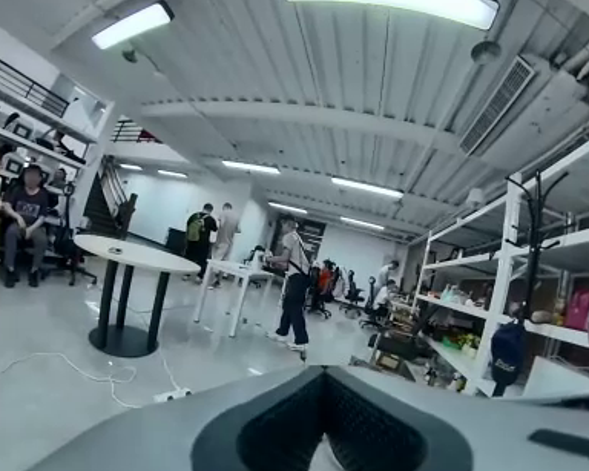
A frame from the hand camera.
The point at (425, 358) lies at roughly 2.46m from the camera.
Of the two, the point at (315, 157) and the point at (333, 114), the farther is the point at (315, 157).
The point at (533, 207) sits 0.75m from the camera.
Between the point at (315, 157) and the point at (457, 174), the distance is 2.45m.
From the point at (220, 192) to the point at (533, 207) it is 5.70m.
Along the camera's viewing axis, the point at (457, 174) is 2.97m out.
